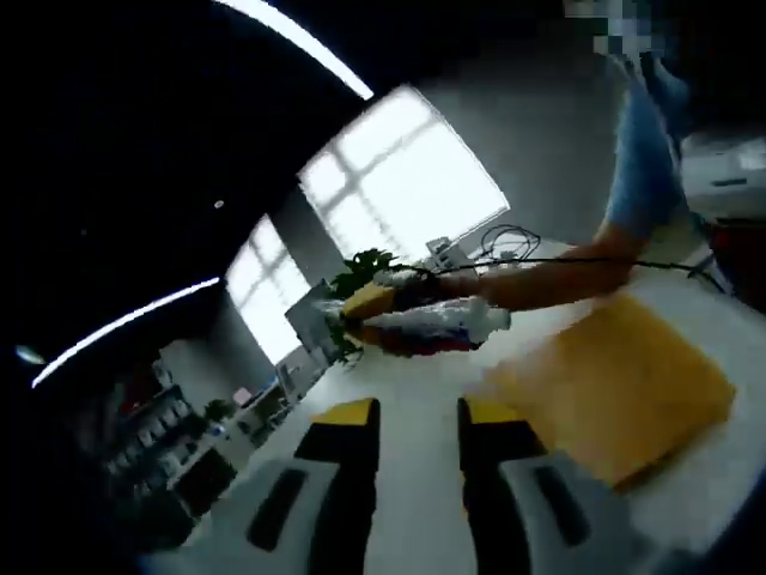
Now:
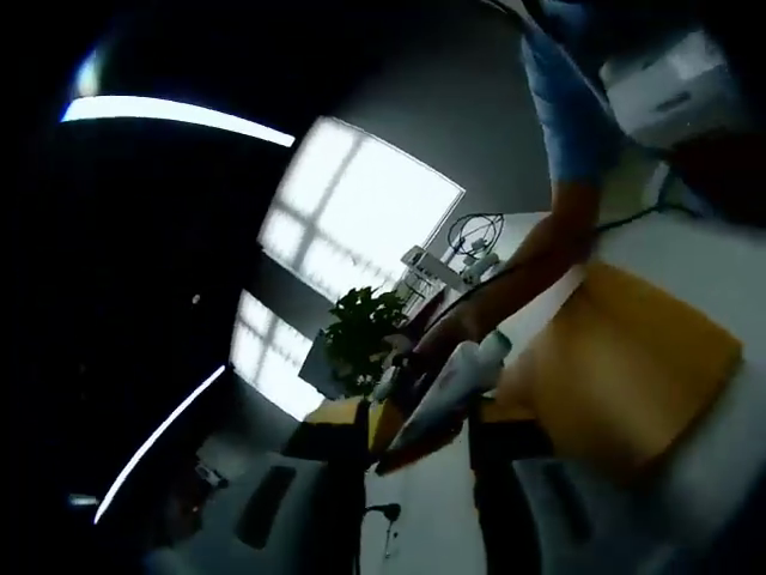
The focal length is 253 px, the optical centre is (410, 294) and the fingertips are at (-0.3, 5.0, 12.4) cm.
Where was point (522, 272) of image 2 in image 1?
[554, 268]
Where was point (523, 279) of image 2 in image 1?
[551, 278]
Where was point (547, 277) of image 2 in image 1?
[572, 291]
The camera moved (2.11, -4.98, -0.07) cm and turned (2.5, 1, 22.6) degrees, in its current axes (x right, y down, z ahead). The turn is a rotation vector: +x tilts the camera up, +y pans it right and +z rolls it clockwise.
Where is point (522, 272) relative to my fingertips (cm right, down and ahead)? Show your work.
In image 1: (554, 268)
Lens distortion: too large to triangulate
Estimated depth ≈ 29.6 cm
Right of the camera ≈ 14.2 cm
Down from the camera ≈ -2.8 cm
Offset = (right, down, depth) − fingertips = (14.2, -2.8, 29.6) − (-0.3, 5.0, 12.4) = (14.5, -7.8, 17.2) cm
Between the fingers? no
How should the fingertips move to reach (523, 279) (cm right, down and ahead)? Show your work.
In image 1: (551, 278)
Lens distortion: too large to triangulate
Estimated depth ≈ 29.4 cm
Right of the camera ≈ 14.2 cm
Down from the camera ≈ -1.8 cm
Offset = (right, down, depth) − fingertips = (14.2, -1.8, 29.4) − (-0.3, 5.0, 12.4) = (14.5, -6.8, 17.0) cm
Between the fingers? no
